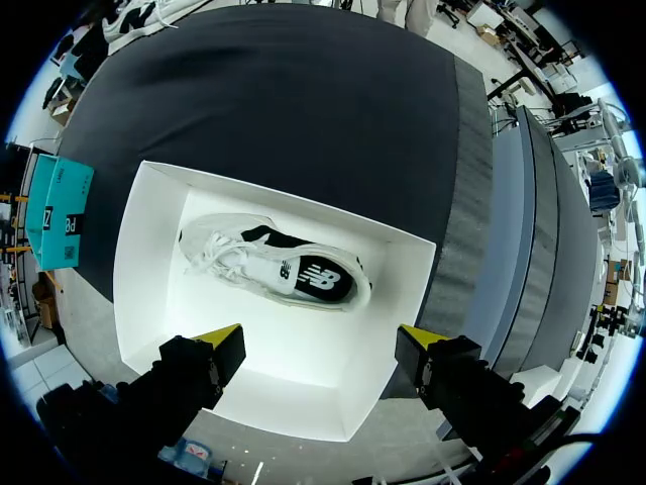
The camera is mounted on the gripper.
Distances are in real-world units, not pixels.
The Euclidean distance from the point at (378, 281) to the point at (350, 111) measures 31.5 cm.
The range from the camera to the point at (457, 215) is 36.4 cm.
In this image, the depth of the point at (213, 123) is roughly 32.3 cm.
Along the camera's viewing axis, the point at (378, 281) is 34.8 cm out.
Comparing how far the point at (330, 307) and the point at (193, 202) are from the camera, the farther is the point at (193, 202).
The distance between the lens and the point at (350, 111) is 34.1 cm.
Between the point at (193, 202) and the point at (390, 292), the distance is 35.9 cm.
